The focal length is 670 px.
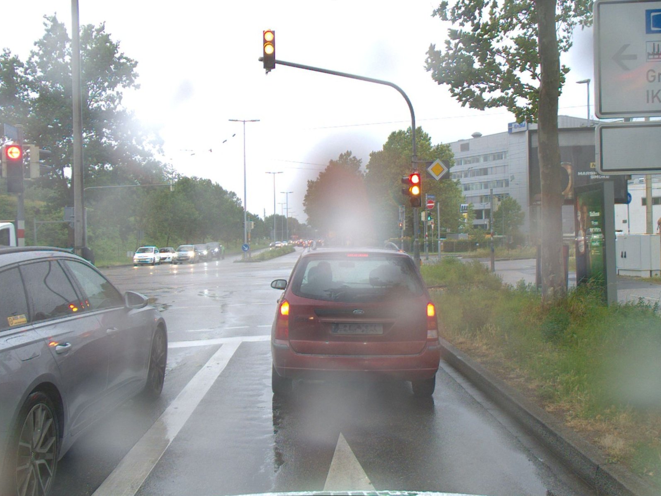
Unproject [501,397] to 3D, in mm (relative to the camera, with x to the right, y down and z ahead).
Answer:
(1751, 1456, 6837)

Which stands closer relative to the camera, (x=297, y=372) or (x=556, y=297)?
(x=297, y=372)

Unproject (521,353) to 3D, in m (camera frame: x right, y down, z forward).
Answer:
(2.31, 1.21, 8.05)

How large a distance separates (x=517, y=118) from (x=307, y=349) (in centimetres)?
323

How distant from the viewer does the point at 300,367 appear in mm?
6030

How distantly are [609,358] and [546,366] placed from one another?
747 millimetres

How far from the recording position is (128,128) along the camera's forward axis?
67.6 meters

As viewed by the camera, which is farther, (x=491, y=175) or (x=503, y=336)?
(x=503, y=336)

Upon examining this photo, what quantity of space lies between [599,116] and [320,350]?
3.72 meters

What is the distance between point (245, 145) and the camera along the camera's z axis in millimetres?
50630

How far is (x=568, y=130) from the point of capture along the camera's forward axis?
7.01 m

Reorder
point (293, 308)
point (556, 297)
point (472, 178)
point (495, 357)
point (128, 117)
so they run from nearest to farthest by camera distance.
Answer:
point (293, 308) < point (472, 178) < point (495, 357) < point (556, 297) < point (128, 117)

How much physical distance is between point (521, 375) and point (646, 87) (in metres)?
3.10

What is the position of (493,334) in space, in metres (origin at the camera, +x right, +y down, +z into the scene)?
(2.29, 1.15, 9.35)

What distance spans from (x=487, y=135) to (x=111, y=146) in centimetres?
6081

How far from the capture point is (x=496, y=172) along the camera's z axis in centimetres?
719

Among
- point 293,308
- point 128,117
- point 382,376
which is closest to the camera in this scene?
point 382,376

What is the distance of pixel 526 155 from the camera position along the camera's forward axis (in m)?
7.05

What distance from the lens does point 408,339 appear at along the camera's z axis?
6.09 meters

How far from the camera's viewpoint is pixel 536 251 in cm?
713

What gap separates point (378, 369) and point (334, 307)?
65 centimetres

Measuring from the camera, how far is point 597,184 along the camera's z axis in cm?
694

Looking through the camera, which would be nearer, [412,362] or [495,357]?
[412,362]
